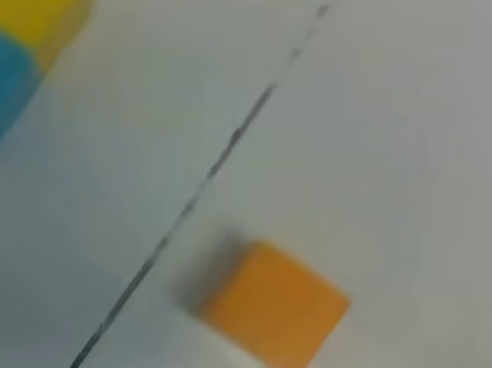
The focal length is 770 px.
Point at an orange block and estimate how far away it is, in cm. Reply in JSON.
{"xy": [277, 310], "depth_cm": 30.1}
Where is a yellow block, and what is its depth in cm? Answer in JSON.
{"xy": [38, 4], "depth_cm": 31.5}
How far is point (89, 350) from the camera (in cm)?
34.0
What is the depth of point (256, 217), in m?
0.34
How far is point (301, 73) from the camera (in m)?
0.34
